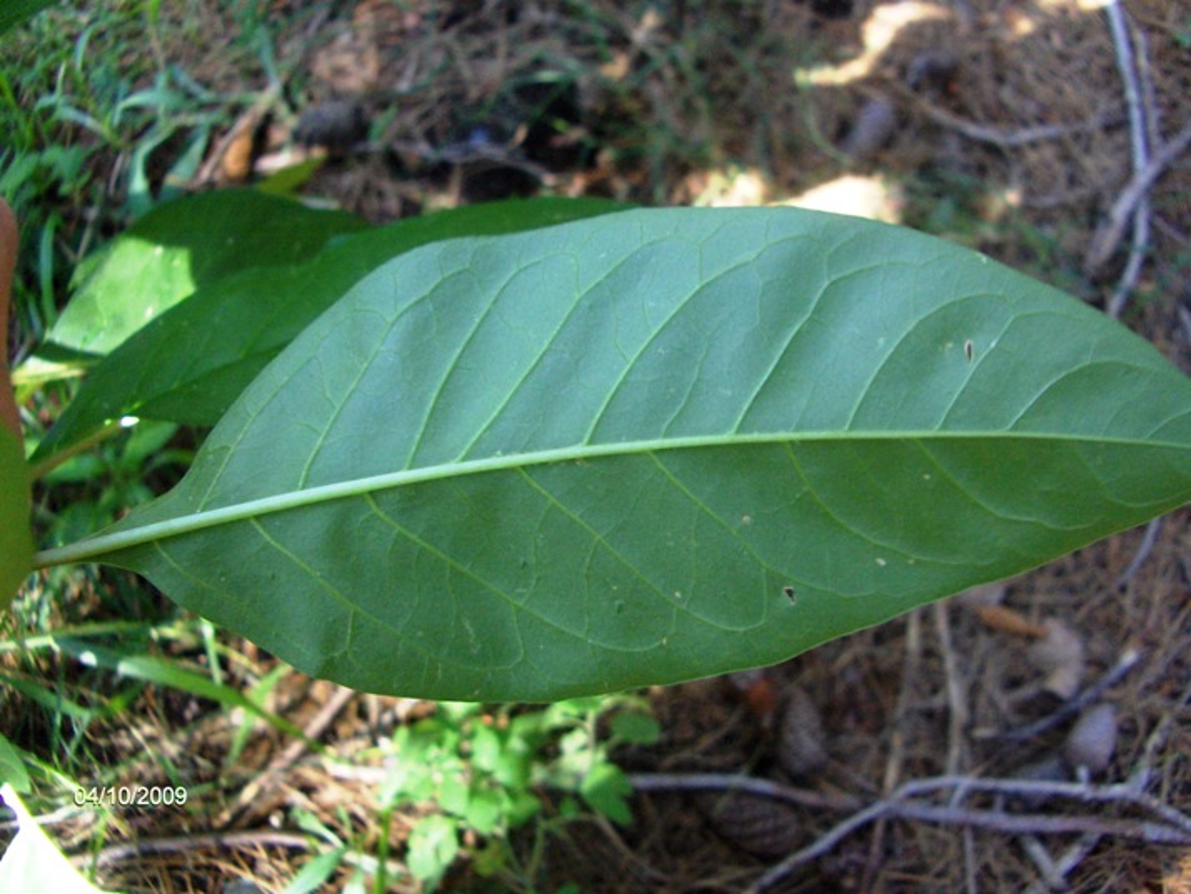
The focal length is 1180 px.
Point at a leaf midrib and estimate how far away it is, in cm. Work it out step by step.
Pixel: (501, 464)
Opposite edges: (34, 556), (1185, 447)
Size in pixels = sqrt((1185 - 34)^2 + (556 - 447)^2) = 1156 px
True size: about 18.9 cm
Depth = focal length * true size / size in pixels = 1180 * 18.9 / 1156 = 19.3 cm
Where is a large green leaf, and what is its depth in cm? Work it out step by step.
Pixel: (264, 322)
Opposite edges: (34, 457), (614, 202)
Size in pixels = sqrt((614 - 34)^2 + (457 - 202)^2) = 634 px
True size: about 12.6 cm
Depth = focal length * true size / size in pixels = 1180 * 12.6 / 634 = 23.5 cm
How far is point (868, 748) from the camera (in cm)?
31.8
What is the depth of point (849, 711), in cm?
32.4
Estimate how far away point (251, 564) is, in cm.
19.4
